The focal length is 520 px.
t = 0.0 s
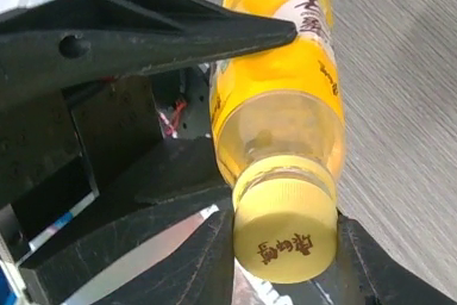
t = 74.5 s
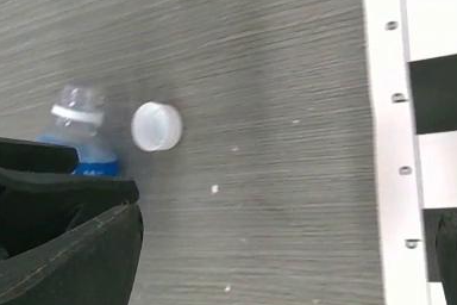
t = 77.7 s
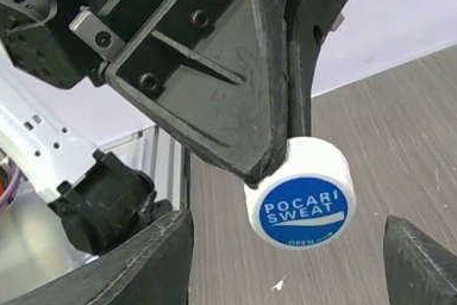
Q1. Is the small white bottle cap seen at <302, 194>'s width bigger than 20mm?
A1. Yep

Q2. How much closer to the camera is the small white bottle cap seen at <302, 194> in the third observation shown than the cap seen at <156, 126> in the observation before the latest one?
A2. 190mm

